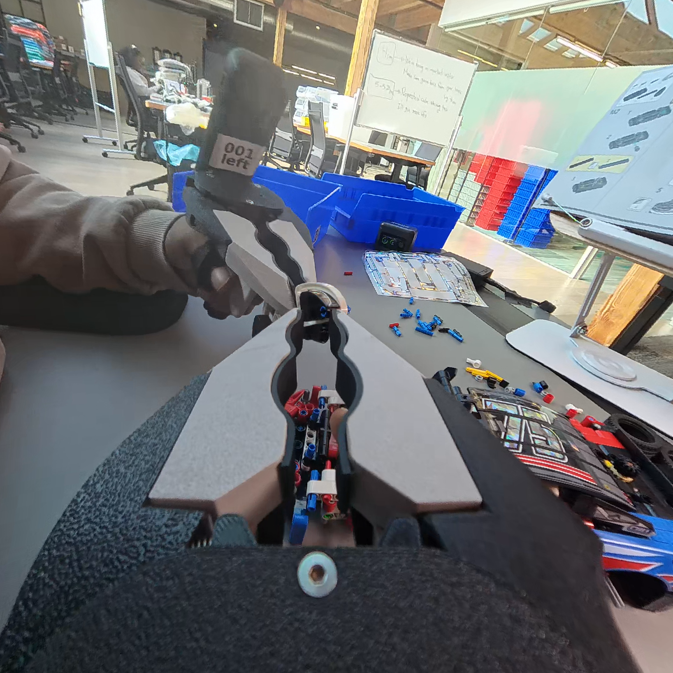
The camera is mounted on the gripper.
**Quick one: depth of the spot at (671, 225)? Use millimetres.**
About 358 mm

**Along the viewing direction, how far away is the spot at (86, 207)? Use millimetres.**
About 300 mm

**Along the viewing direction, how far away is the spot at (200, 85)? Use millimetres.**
About 3963 mm

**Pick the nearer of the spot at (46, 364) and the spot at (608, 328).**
The spot at (46, 364)

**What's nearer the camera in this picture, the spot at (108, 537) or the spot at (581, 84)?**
The spot at (108, 537)

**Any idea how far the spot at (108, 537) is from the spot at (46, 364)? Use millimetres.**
About 289 mm

